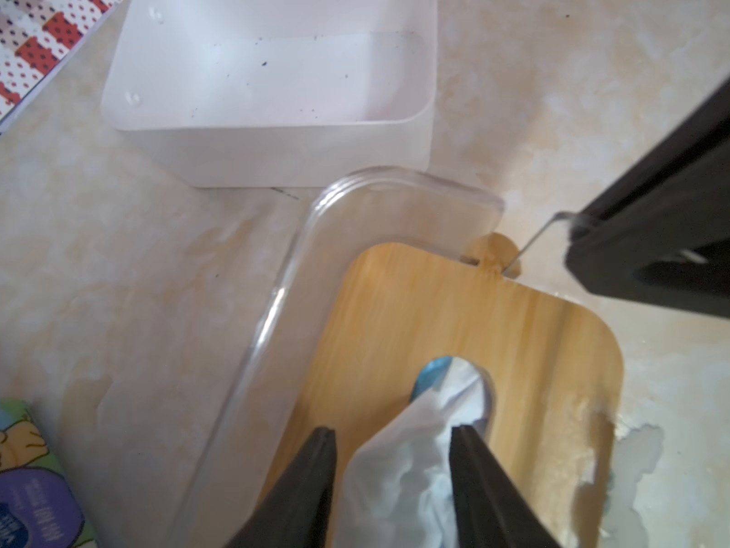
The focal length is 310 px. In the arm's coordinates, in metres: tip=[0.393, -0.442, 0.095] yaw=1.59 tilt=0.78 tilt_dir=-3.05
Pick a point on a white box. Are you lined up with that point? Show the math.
White box: pixel (258, 92)
Where the gripper would land if it went straight down: (392, 439)
Gap right in the picture: about -0.103 m
Gap up in the picture: about 0.210 m
Picture right, in the arm's axes = (cos(yaw), sin(yaw)) = (cos(1.59), sin(1.59)) = (-0.019, 1.000)
Picture up, in the arm's axes = (-sin(yaw), cos(yaw)) = (-1.000, -0.019)
Move = gap right * picture right + gap up * picture up = -0.103 * (-0.019, 1.000) + 0.210 * (-1.000, -0.019) = (-0.208, -0.107) m
Goal = tip + move = (0.393, -0.442) + (-0.208, -0.107) = (0.185, -0.549) m
Length of the move = sqrt((-0.208)^2 + (-0.107)^2) = 0.234 m
Lined up (within 0.02 m)? 0.234 >= 0.02, so no
